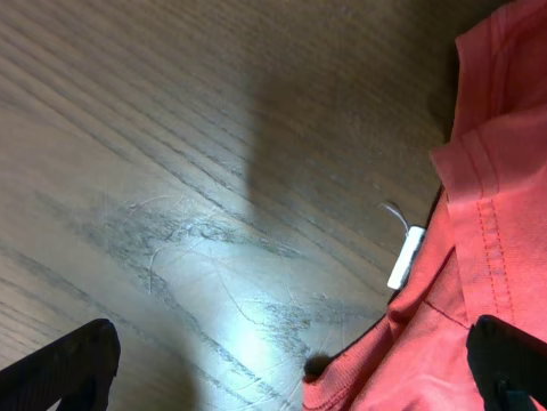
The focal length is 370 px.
Centering the tool tip on the cloth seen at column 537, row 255 calls for a sideways translation of 10 centimeters to the right.
To be level with the cloth, the gripper must still advance 5 centimeters.
